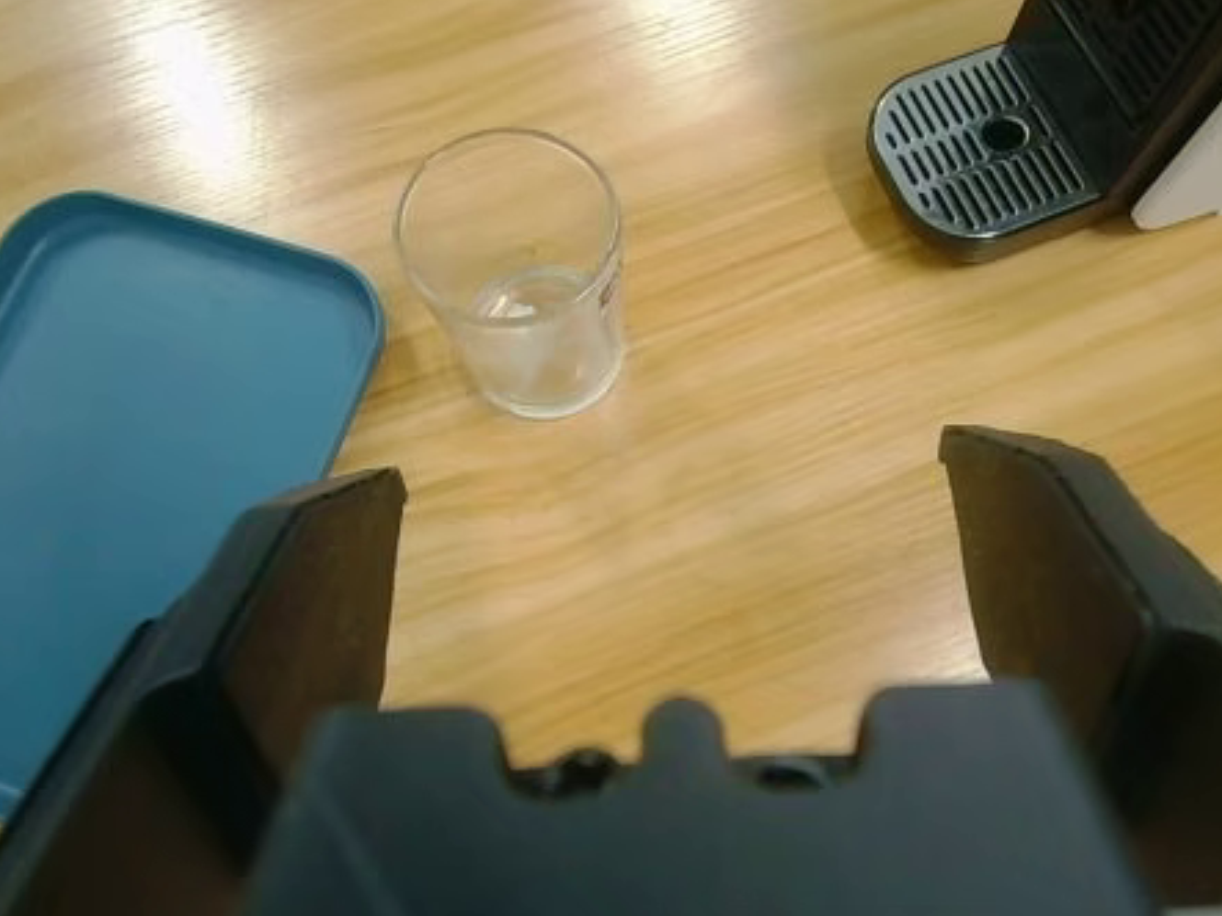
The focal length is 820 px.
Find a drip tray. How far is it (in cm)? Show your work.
Position in the image: (969, 150)
Endpoints: (901, 202), (1047, 108)
Size in the image = √((1047 - 901)² + (202 - 108)²) = 174 px
True size ≈ 7.5 cm
Depth = focal length · true size / size in the image = 820 · 7.5 / 174 = 35.3 cm
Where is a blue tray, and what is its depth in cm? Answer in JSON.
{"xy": [142, 371], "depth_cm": 33.7}
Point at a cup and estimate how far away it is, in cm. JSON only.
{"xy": [506, 230], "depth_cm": 33.0}
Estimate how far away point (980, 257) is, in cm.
33.9
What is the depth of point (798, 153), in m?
0.365
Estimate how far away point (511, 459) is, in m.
0.329
